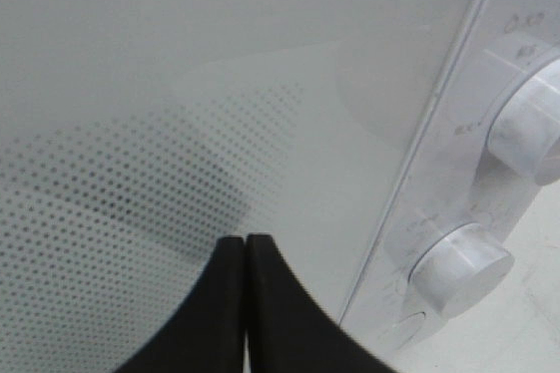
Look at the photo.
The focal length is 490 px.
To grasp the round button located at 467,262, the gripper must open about 4.2 centimetres.
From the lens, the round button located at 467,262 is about 21.5 centimetres away.
